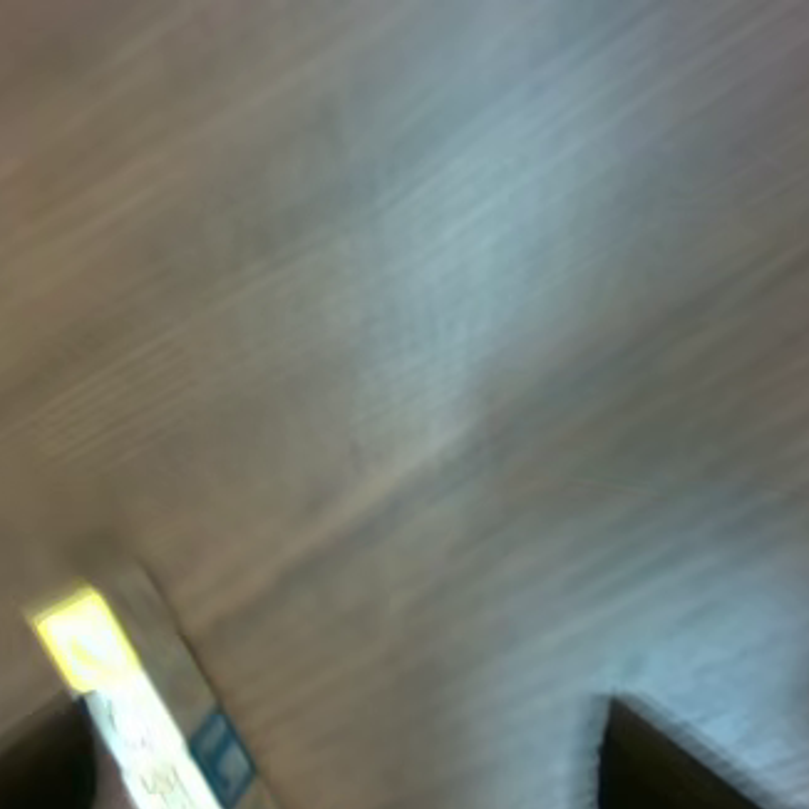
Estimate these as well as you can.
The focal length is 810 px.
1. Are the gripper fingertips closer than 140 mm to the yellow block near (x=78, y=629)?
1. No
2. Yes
1. No
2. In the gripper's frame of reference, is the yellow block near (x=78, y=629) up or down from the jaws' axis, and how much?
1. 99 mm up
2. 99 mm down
2. 99 mm down
